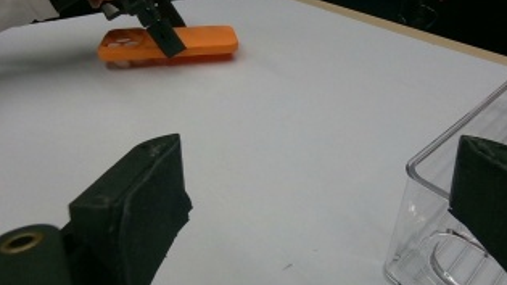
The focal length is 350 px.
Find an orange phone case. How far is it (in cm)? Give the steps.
Pixel: (127, 44)
Endpoints: (100, 45), (237, 42)
Span in the image = √((237 - 100)² + (45 - 42)²) = 137 px
True span ≈ 14.6 cm
Depth = focal length · true span / span in the image = 350 · 14.6 / 137 = 37.3 cm
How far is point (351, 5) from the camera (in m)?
1.707
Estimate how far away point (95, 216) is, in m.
0.061
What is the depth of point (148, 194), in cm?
7.3
